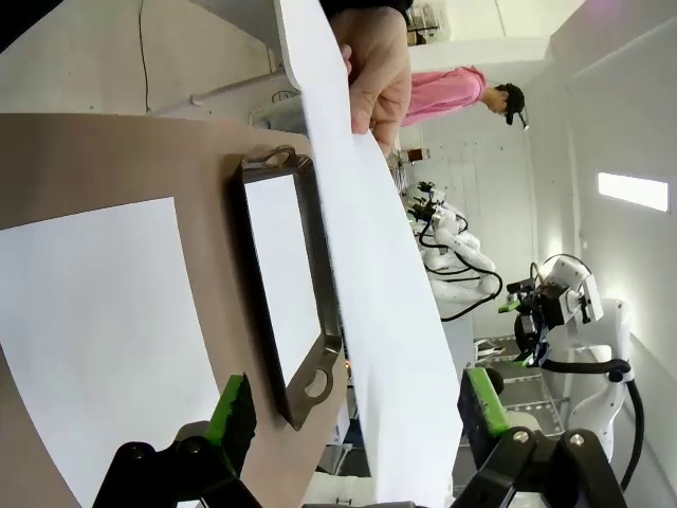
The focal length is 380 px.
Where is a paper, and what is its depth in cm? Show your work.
Location: (271, 198)
Edge pixels: (268, 179), (301, 362)
Apparent span = √((301 - 268)² + (362 - 179)²) = 186 px
Actual span ≈ 30.0 cm
Distance = focal length × actual span / apparent span = 380 × 30.0 / 186 = 61.3 cm
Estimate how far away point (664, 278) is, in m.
1.84
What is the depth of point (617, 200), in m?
2.44
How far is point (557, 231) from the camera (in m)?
3.92
